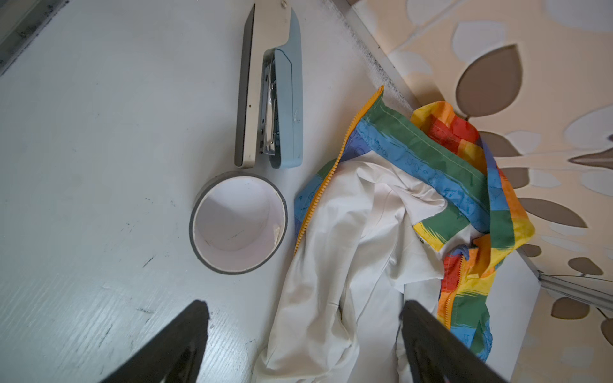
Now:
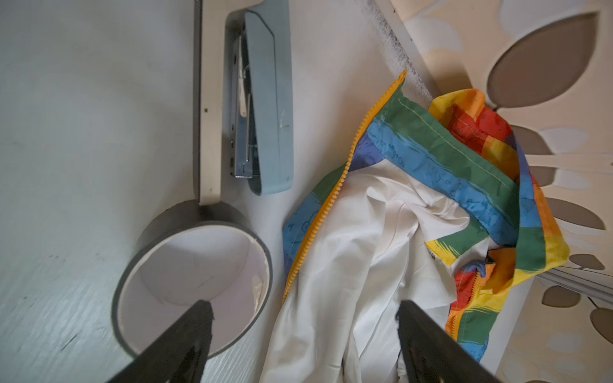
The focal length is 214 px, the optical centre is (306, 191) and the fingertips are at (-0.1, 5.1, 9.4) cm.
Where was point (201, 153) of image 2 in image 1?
[245, 132]
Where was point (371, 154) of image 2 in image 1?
[361, 147]
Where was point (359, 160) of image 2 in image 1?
[352, 151]
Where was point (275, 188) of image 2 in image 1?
[290, 163]
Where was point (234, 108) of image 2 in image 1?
[264, 108]
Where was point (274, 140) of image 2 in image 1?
[290, 128]
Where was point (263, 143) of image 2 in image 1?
[282, 131]
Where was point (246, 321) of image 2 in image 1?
[269, 251]
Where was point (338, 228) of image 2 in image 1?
[336, 197]
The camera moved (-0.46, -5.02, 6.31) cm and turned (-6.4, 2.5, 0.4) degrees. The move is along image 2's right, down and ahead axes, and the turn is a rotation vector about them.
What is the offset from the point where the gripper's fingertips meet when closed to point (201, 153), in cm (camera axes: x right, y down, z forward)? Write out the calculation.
Match in image 1: (245, 132)
Lens distortion: small, but non-square pixels can throw off triangulation
Estimated depth ≈ 12.0 cm
Right of the camera = (x - centre x) × depth / focal length = (201 - 306) × 12.0 / 214 = -5.9 cm
Down from the camera = (y - centre y) × depth / focal length = (153 - 191) × 12.0 / 214 = -2.1 cm
From the fingertips = (right, down, depth) - fingertips = (-5.9, -2.1, 12.0) - (-0.1, 5.1, 9.4) = (-5.8, -7.2, 2.6) cm
Would closing now pinch that exact spot? no
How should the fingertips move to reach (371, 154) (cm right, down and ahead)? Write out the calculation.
Match in image 1: (361, 147)
Lens distortion: small
With the camera's turn undone = (361, 147) rotated by (6.4, -2.5, -0.4) degrees = (352, 122)
Disparity in y = 122 - 154 = -32 px
Pixels from centre = 122 - 191 = -69 px
Depth = (focal length × move down - pixels from centre × move ahead) / disparity = (214 × (-5.02) - (-69) × 6.31) / (-32) = (-1074.28 - (-435.39)) / (-32) = -638.89 / (-32) = 20.0 cm
Right of the camera ≈ 6.1 cm
Down from the camera ≈ -3.2 cm
From the fingertips = (right, down, depth) - fingertips = (6.1, -3.2, 20.0) - (-0.1, 5.1, 9.4) = (6.2, -8.3, 10.6) cm
Would closing now pinch that exact spot? no
